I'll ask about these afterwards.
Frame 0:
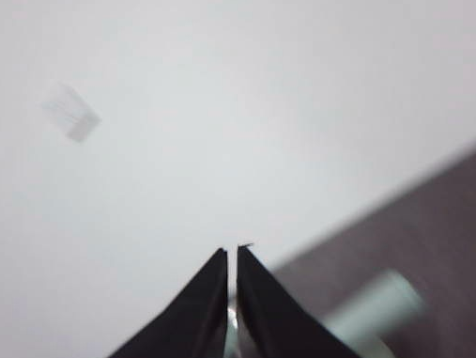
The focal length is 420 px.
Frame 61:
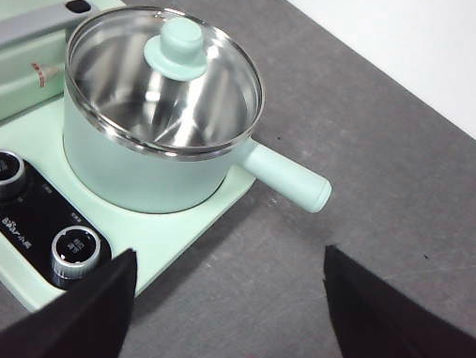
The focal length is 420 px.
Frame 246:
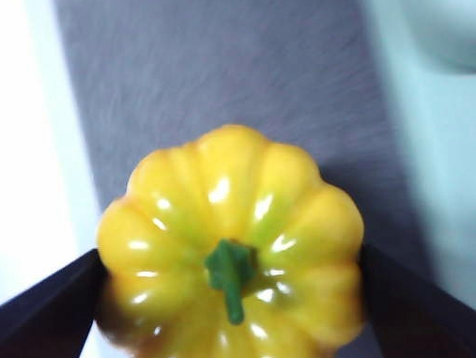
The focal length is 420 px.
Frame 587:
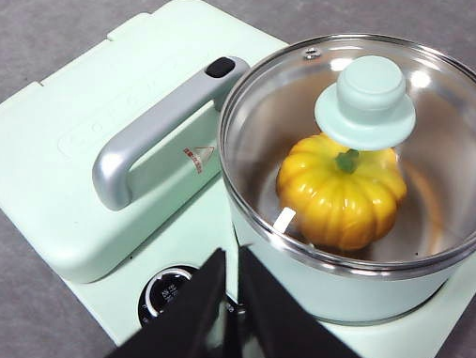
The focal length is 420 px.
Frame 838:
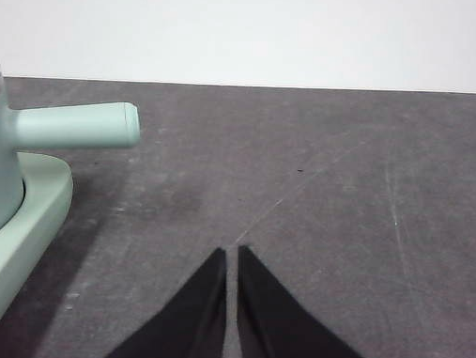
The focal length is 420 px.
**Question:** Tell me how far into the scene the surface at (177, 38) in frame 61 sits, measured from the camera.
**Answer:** 297 mm

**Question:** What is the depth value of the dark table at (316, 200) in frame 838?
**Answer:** 419 mm

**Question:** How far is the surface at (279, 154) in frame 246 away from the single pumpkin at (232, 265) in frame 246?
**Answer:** 32 mm

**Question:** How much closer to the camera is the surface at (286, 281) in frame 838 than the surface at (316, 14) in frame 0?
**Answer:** 356 mm

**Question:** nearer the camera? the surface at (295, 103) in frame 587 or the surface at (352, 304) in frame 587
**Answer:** the surface at (352, 304) in frame 587

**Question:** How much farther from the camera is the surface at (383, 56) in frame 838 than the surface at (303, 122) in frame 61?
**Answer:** 115 mm

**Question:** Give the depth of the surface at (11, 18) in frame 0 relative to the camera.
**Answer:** 779 mm

